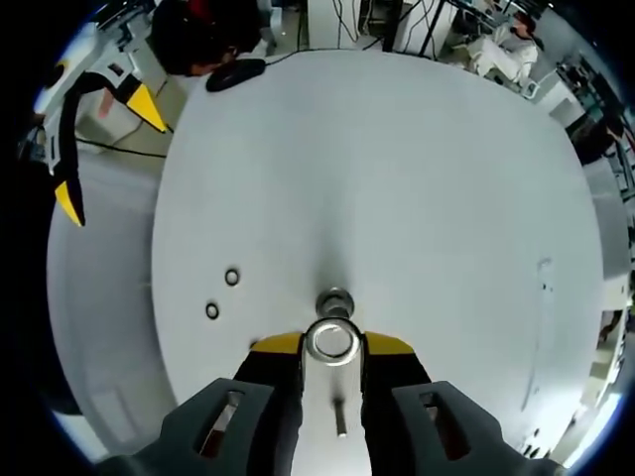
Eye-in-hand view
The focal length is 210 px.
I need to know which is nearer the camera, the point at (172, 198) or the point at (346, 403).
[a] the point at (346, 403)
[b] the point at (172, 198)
[a] the point at (346, 403)
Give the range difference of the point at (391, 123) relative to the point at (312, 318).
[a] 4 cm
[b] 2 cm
[a] 4 cm
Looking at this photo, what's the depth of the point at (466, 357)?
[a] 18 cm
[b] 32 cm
[a] 18 cm
